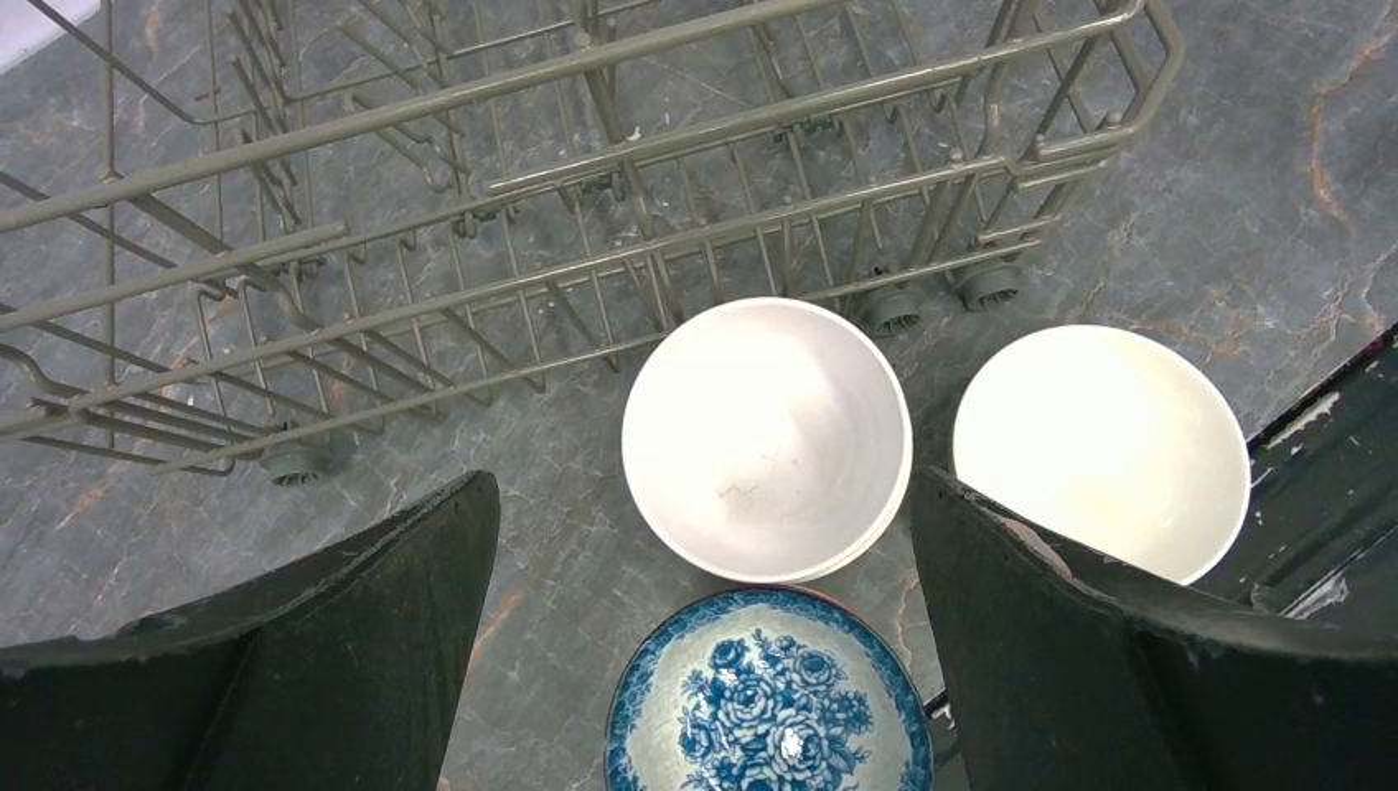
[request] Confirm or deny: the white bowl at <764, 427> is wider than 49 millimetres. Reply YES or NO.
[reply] YES.
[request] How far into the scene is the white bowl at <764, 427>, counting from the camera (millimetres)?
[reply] 319 millimetres.
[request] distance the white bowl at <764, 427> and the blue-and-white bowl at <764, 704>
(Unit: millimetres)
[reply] 118 millimetres.
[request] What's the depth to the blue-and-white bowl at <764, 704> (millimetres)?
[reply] 301 millimetres.
